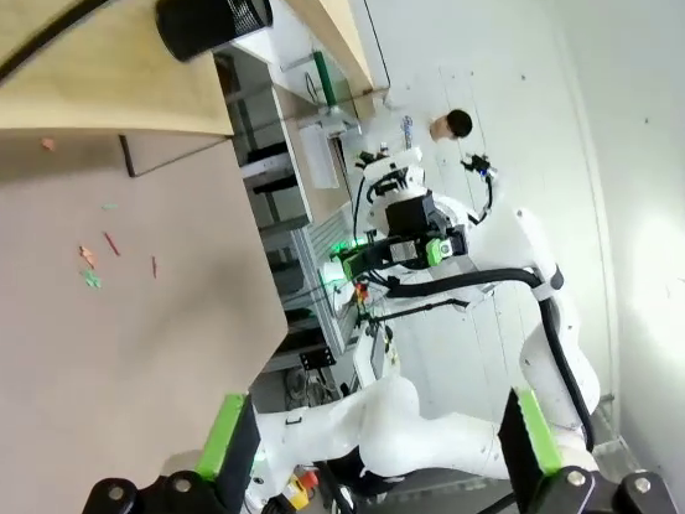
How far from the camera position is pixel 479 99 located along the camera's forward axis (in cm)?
314.5

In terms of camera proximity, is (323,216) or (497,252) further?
(323,216)

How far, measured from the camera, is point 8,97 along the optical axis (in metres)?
0.195

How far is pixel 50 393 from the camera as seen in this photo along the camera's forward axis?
1.137ft

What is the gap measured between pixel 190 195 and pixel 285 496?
0.692 m

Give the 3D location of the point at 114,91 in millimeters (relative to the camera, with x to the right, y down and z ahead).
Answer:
(-178, -130, 304)

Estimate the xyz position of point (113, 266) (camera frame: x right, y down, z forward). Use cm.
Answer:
(-27.3, 1.0, 48.8)

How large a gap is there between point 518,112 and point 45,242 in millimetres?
3354

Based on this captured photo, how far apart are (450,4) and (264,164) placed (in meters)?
2.286

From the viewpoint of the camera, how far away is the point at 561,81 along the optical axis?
2984 millimetres

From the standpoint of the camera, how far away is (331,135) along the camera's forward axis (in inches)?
90.05

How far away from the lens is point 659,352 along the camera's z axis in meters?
2.538

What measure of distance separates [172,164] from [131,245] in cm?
19.5

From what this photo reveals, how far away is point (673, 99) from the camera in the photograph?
5.804ft

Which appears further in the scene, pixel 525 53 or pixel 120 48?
pixel 525 53

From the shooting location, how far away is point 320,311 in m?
1.910

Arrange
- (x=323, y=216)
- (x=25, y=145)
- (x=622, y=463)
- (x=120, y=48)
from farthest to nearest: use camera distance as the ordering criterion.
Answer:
(x=622, y=463), (x=323, y=216), (x=25, y=145), (x=120, y=48)

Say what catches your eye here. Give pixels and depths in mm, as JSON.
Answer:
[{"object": "cylinder", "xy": [214, 13], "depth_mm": 386}]
